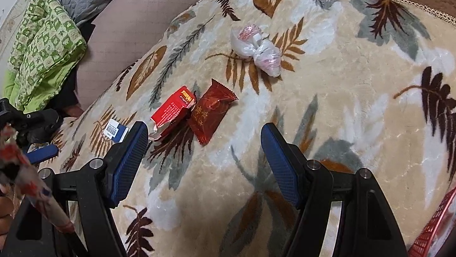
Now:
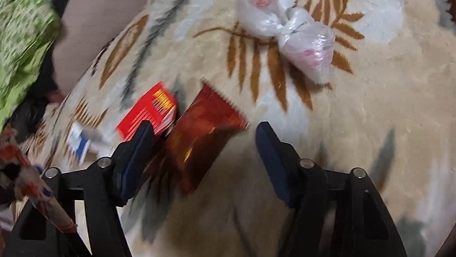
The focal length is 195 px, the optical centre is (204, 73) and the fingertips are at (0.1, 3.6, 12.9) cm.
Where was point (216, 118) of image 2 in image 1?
[220, 95]
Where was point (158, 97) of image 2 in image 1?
[184, 94]
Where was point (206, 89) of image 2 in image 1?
[215, 83]
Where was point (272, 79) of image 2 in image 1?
[250, 79]
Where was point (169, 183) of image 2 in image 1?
[190, 144]
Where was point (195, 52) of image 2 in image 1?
[207, 68]
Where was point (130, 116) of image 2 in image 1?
[160, 110]
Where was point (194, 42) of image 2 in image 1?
[205, 63]
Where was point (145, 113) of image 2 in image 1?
[173, 106]
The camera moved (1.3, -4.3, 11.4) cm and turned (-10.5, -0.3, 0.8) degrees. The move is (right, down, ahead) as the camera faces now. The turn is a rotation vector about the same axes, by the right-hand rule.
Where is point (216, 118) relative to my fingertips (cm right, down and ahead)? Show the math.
Match in image 1: (220, 95)
Lens distortion: small
Without the rotation = (220, 95) rotated by (10.5, 0.3, -0.8) degrees = (221, 59)
Disparity in y = 59 - 118 = -59 px
Pixels from centre = 59 - 73 = -14 px
Depth = (focal length * move down - pixels from centre * move ahead) / disparity = (195 * (-4.3) - (-14) * 11.4) / (-59) = (-838.5 - (-159.6)) / (-59) = -678.9 / (-59) = 11.5 cm
Right of the camera = (x - centre x) * depth / focal length = (216 - 204) * 11.5 / 195 = 0.7 cm
Down from the camera = (y - centre y) * depth / focal length = (118 - 73) * 11.5 / 195 = 2.7 cm
Offset = (right, down, depth) - fingertips = (0.7, 2.7, 11.5) - (0.1, 3.6, 12.9) = (0.6, -0.9, -1.4) cm
Between the fingers? maybe
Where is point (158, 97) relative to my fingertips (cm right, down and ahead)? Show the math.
Match in image 1: (184, 94)
Lens distortion: small
Without the rotation = (184, 94) rotated by (10.5, 0.3, -0.8) degrees = (185, 58)
Disparity in y = 58 - 97 = -39 px
Pixels from centre = 58 - 73 = -15 px
Depth = (focal length * move down - pixels from centre * move ahead) / disparity = (195 * (-4.3) - (-15) * 11.4) / (-39) = (-838.5 - (-171)) / (-39) = -667.5 / (-39) = 17.1 cm
Right of the camera = (x - centre x) * depth / focal length = (158 - 204) * 17.1 / 195 = -4.0 cm
Down from the camera = (y - centre y) * depth / focal length = (97 - 73) * 17.1 / 195 = 2.1 cm
Offset = (right, down, depth) - fingertips = (-4.0, 2.1, 17.1) - (0.1, 3.6, 12.9) = (-4.1, -1.5, 4.2) cm
Between the fingers? no
